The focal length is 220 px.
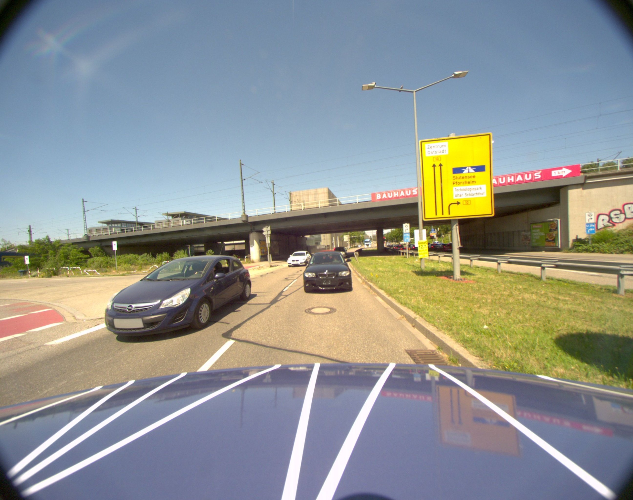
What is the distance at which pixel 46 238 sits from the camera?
3332 centimetres

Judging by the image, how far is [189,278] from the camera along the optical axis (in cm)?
618

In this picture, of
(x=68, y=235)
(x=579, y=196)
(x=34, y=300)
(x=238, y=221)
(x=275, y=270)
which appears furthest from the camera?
(x=68, y=235)

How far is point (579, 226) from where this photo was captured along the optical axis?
1989cm

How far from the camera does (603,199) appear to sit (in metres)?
19.3

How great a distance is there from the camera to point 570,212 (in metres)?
20.1

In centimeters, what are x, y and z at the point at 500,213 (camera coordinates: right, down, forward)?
(2492, -530, 3031)

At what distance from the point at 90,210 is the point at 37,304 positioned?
185ft

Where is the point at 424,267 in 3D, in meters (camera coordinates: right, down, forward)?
(6.59, 0.90, 13.74)

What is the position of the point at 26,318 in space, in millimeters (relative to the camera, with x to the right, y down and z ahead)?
(-8894, 2020, 6774)

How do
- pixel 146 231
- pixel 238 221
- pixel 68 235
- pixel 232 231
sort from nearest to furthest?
pixel 238 221 < pixel 232 231 < pixel 146 231 < pixel 68 235

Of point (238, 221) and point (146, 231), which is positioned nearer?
point (238, 221)

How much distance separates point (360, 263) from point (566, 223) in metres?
19.6

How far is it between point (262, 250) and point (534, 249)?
34560 mm

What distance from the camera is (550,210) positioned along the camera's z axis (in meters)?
22.1

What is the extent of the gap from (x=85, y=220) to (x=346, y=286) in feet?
216

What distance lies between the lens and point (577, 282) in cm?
853

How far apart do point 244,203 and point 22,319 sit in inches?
1074

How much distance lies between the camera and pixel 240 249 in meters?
73.2

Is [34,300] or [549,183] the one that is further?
[549,183]

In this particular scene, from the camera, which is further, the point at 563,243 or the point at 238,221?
the point at 238,221

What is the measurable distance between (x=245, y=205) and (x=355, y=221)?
16.1 m

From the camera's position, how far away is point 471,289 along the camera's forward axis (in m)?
7.24
